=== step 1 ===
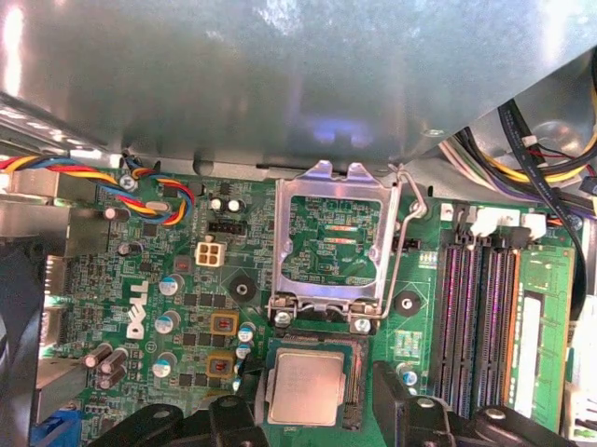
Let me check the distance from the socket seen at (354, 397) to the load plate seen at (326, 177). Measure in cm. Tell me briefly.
Around 10.0 cm.

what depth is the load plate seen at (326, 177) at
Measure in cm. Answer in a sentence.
The camera is 14.1 cm from the load plate seen at (326, 177).

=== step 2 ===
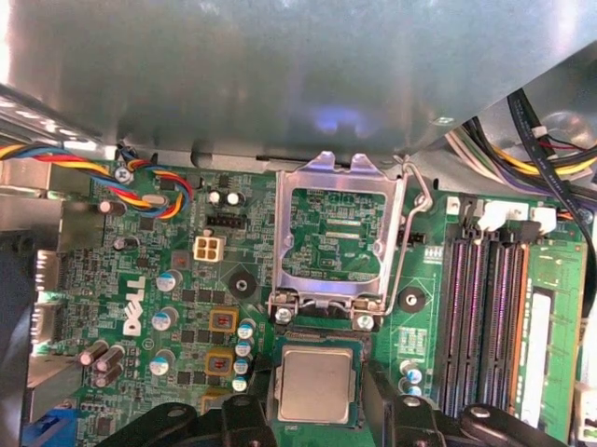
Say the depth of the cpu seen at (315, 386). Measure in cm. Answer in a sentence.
It's about 15.5 cm away.

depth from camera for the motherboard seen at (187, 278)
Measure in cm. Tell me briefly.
Maybe 16.4 cm.

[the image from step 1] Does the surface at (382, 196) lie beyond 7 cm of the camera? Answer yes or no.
yes

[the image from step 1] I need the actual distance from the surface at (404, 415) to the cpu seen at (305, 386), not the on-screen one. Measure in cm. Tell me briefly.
Just about 5.6 cm.

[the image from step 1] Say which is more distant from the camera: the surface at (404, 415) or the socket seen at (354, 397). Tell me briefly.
Probably the socket seen at (354, 397).

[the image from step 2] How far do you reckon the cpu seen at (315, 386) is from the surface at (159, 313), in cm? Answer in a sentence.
It's about 7.3 cm.

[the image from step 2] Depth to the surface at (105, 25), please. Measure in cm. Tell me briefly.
Maybe 6.4 cm.

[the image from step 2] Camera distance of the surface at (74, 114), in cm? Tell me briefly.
Roughly 12.5 cm.

